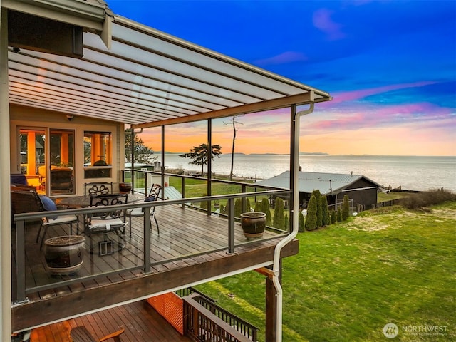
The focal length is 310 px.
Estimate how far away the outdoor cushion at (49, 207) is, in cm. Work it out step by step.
Opposite edges: (45, 195), (54, 219)
Actual span ≈ 41.5 cm
Apparent span = √((54 − 45)² + (219 − 195)²) = 26 px
Depth = focal length × actual span / apparent span = 310 × 41.5 / 26 = 494.8 cm
